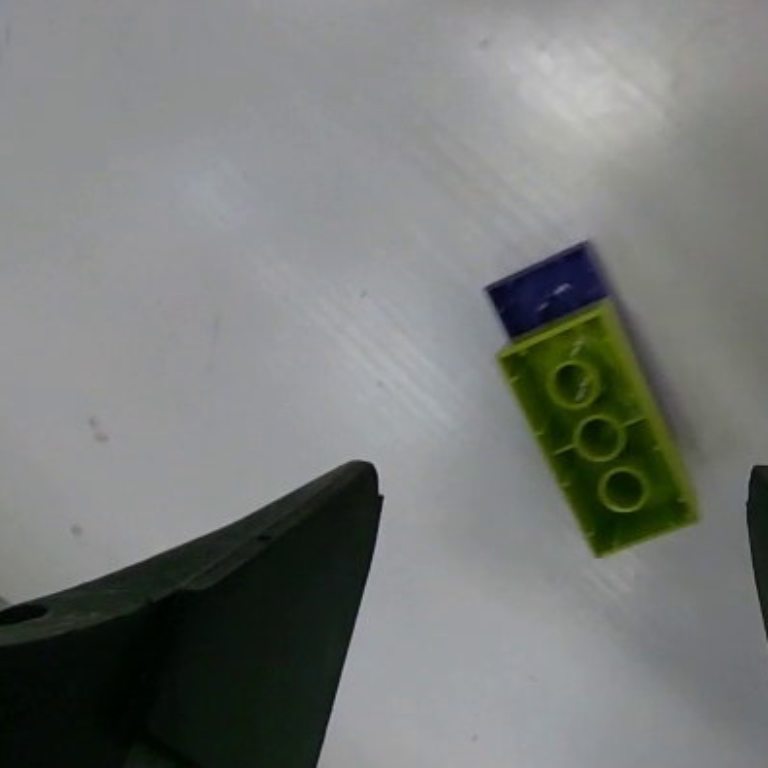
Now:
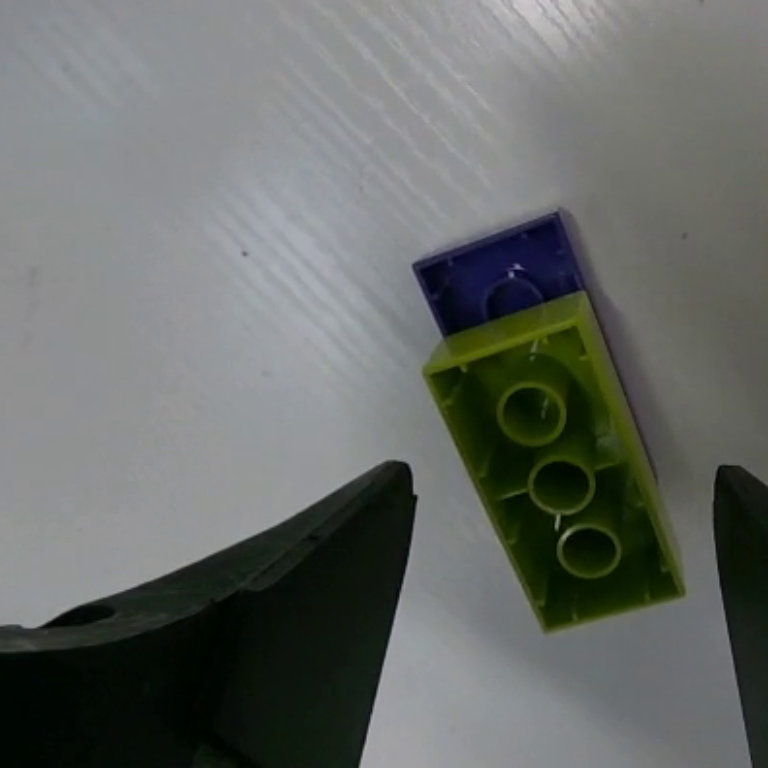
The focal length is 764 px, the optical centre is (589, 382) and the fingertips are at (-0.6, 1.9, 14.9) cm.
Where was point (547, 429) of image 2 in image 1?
[586, 395]
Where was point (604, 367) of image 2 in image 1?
[624, 348]
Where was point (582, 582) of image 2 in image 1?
[620, 516]
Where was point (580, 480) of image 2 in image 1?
[613, 433]
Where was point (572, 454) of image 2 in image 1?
[606, 413]
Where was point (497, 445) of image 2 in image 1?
[552, 414]
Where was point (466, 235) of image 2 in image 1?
[521, 264]
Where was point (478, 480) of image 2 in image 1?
[538, 437]
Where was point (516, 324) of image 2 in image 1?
[558, 322]
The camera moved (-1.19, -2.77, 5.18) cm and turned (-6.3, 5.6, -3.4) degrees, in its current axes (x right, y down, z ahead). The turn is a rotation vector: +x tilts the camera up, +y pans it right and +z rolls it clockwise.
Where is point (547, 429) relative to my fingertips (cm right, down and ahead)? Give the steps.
Match in image 1: (586, 395)
Lens distortion: small
Corrected for the turn = (586, 395) rotated by (6.3, -5.6, 3.4) degrees = (513, 308)
Parallax in y = 308 - 429 = -121 px
Pixels from centre = 308 - 382 = -74 px
Depth = (focal length · move down - pixels from centre · move ahead) / parallax = (764 · (-2.77) - (-74) · 5.18) / (-121) = (-2116.28 - (-383.32)) / (-121) = -1732.96 / (-121) = 14.3 cm
Right of the camera = (x - centre x) · depth / focal length = (547 - 589) · 14.3 / 764 = -0.8 cm
Down from the camera = (y - centre y) · depth / focal length = (429 - 382) · 14.3 / 764 = 0.9 cm
Offset = (right, down, depth) - fingertips = (-0.8, 0.9, 14.3) - (-0.6, 1.9, 14.9) = (-0.2, -1.0, -0.6) cm
Between the fingers? maybe
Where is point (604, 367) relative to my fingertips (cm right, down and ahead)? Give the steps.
Match in image 1: (624, 348)
Lens distortion: small
Corrected for the turn = (624, 348) rotated by (6.3, -5.6, 3.4) degrees = (554, 263)
Parallax in y = 263 - 367 = -104 px
Pixels from centre = 263 - 382 = -119 px
Depth = (focal length · move down - pixels from centre · move ahead) / parallax = (764 · (-2.77) - (-119) · 5.18) / (-104) = (-2116.28 - (-616.42)) / (-104) = -1499.86 / (-104) = 14.4 cm
Right of the camera = (x - centre x) · depth / focal length = (604 - 589) · 14.4 / 764 = 0.3 cm
Down from the camera = (y - centre y) · depth / focal length = (367 - 382) · 14.4 / 764 = -0.3 cm
Offset = (right, down, depth) - fingertips = (0.3, -0.3, 14.4) - (-0.6, 1.9, 14.9) = (0.9, -2.2, -0.5) cm
Between the fingers? maybe
